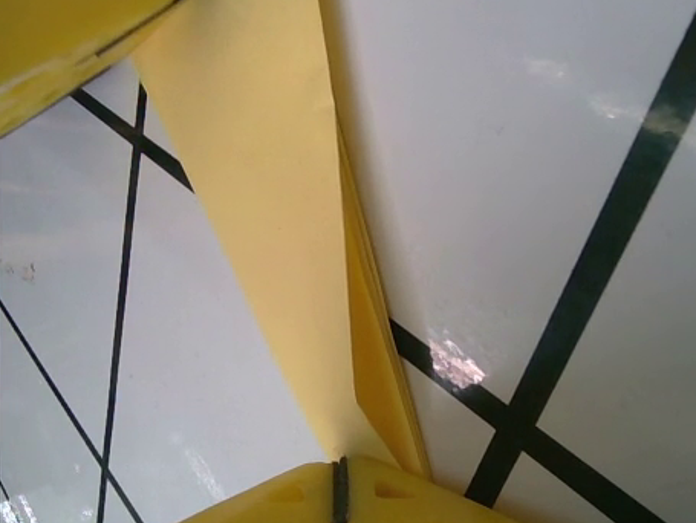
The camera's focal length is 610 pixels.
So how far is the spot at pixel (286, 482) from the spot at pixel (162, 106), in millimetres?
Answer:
75 mm
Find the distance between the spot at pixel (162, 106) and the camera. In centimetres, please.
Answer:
11.7 cm
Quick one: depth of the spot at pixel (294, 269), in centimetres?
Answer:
9.5 cm
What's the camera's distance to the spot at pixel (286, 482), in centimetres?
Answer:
8.1 cm
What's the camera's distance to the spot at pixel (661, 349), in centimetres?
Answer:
6.1 cm
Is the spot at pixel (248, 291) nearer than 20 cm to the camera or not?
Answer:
Yes
